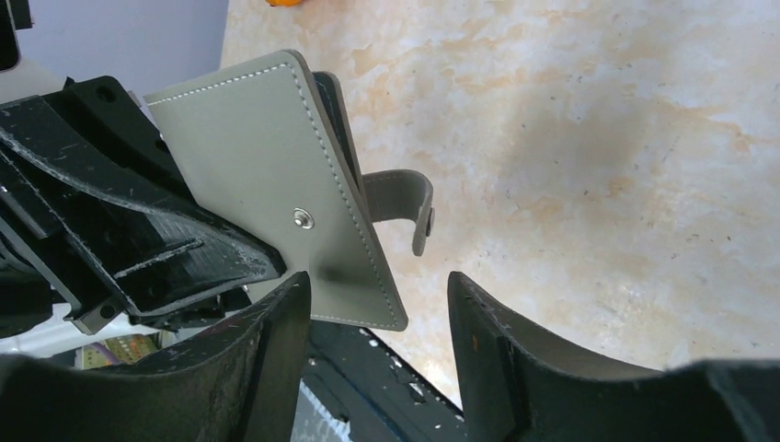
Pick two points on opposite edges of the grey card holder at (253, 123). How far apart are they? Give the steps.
Physical size ≈ 8.7 cm
Edge pixels: (207, 75), (393, 279)
Size in the image = √((393 − 207)² + (279 − 75)²) = 276 px
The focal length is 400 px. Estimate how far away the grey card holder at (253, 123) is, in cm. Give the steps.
Distance = focal length × physical size / size in the image = 400 × 8.7 / 276 = 12.6 cm
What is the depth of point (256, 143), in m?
0.126
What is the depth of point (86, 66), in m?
0.543
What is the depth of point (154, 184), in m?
0.161
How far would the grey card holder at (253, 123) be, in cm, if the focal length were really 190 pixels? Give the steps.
Distance = focal length × physical size / size in the image = 190 × 8.7 / 276 = 6.0 cm
